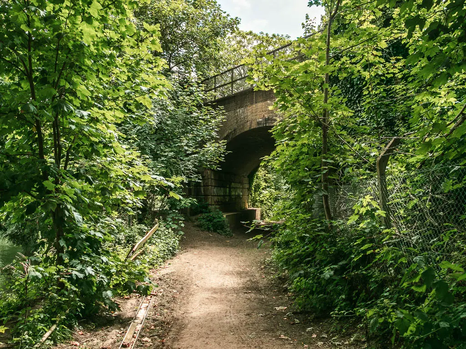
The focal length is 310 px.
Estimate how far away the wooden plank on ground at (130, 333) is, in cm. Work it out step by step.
Endpoints: (134, 321), (124, 347)
Physical size ≈ 34.9 cm
Size in pixels = sqrt((134 - 124)^2 + (347 - 321)^2) = 28 px
Depth = focal length * physical size / size in pixels = 310 * 34.9 / 28 = 386.4 cm
